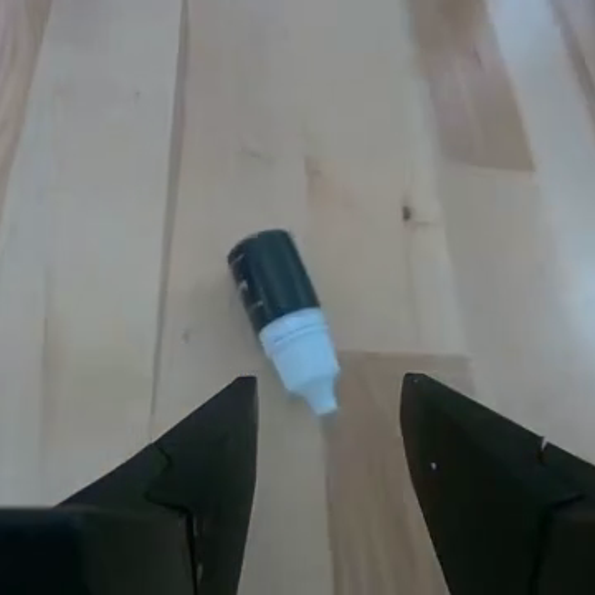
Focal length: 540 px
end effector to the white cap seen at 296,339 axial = 0.03 metres.
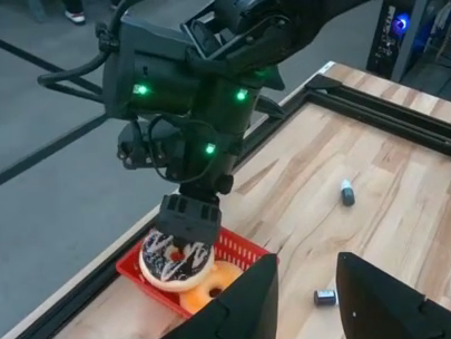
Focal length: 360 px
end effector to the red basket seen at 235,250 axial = 0.30 metres.
